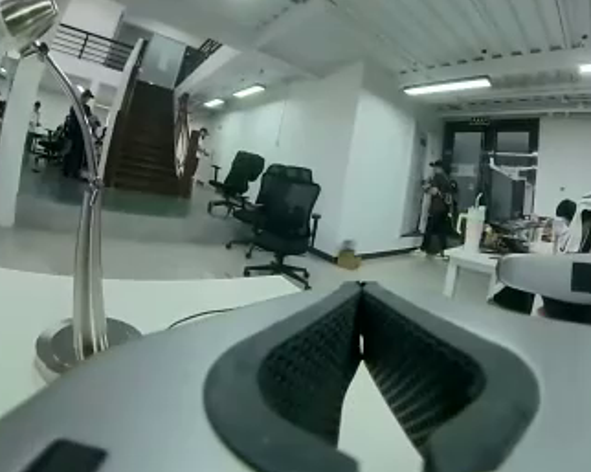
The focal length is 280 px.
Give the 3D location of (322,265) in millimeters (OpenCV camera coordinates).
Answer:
(325, 372, 3559)

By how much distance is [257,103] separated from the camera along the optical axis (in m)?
5.15

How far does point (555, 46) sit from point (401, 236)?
3.50 m

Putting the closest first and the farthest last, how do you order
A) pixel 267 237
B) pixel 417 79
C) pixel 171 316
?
pixel 171 316 → pixel 267 237 → pixel 417 79

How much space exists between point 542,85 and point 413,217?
2.93 metres

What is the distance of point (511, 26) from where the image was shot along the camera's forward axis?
64.11 inches

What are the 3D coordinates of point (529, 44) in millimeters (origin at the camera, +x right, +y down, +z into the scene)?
(2469, -1902, 1784)

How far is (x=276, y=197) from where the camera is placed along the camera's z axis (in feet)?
10.04

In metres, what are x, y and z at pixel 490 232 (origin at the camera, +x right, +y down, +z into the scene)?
(1.229, 0.042, 1.526)

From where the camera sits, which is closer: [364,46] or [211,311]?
[211,311]

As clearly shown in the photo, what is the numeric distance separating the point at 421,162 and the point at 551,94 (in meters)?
2.35

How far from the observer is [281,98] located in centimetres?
454.9

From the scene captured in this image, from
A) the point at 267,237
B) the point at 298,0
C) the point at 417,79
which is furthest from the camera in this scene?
the point at 417,79

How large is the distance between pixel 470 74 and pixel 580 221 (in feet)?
8.31

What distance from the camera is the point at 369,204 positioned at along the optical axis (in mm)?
3803

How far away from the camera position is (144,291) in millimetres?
594

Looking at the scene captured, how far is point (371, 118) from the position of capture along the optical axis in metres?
3.44

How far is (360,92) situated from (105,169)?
425.3 centimetres

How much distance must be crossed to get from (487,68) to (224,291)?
11.792ft

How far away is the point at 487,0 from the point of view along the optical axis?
1.43 metres

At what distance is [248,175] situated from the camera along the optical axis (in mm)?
4505

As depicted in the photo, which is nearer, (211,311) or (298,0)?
(211,311)
